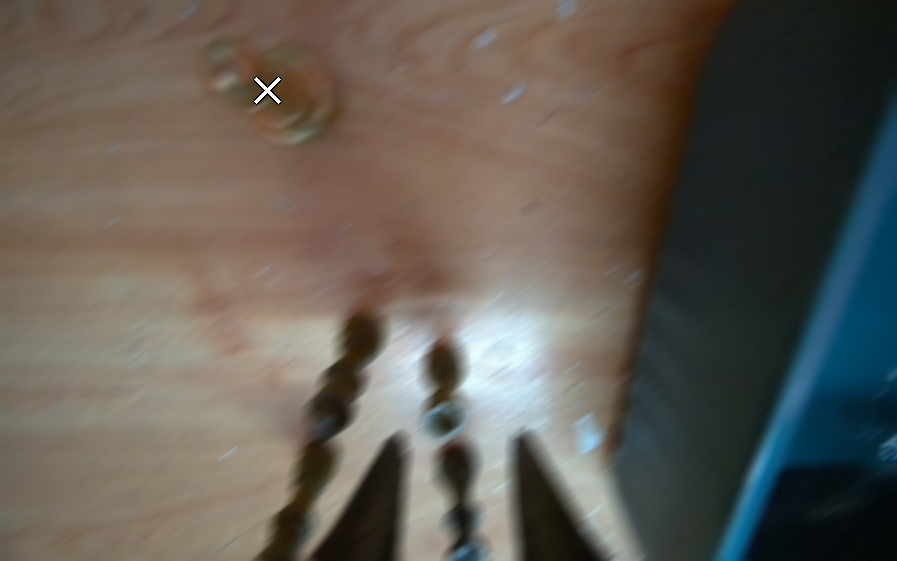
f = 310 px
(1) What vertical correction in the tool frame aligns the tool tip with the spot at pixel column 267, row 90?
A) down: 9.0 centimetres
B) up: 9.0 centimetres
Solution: B
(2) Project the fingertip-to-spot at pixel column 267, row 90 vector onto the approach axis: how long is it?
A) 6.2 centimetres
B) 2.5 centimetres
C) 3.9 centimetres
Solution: B
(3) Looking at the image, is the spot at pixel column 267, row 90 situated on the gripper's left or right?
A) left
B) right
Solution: A
